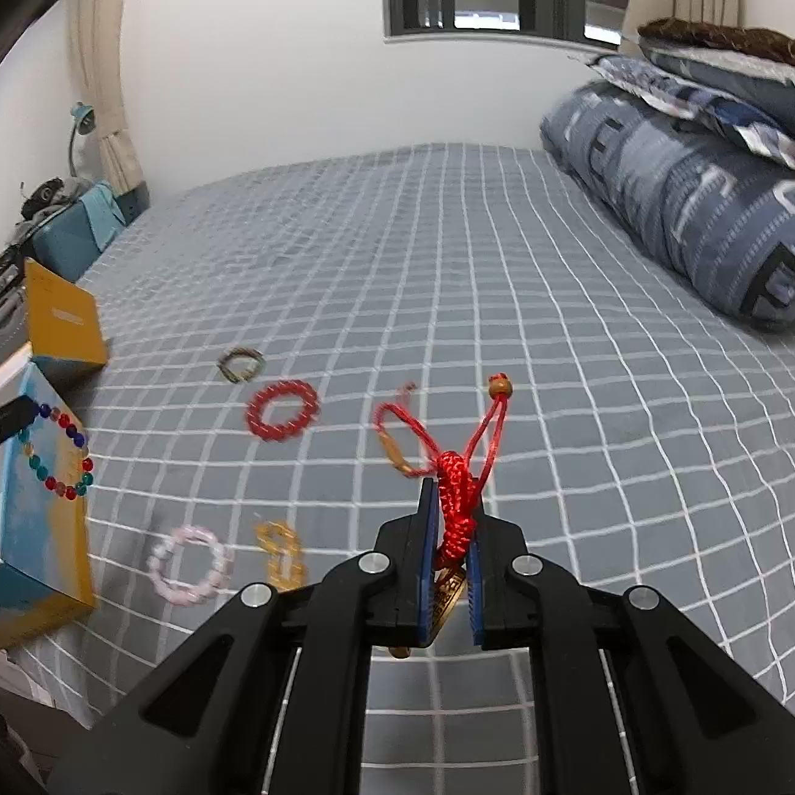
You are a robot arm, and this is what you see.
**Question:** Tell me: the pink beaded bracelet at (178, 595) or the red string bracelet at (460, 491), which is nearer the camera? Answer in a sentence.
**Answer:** It looks like the red string bracelet is nearer.

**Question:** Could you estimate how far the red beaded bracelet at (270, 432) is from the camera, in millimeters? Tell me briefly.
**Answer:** 298 millimetres.

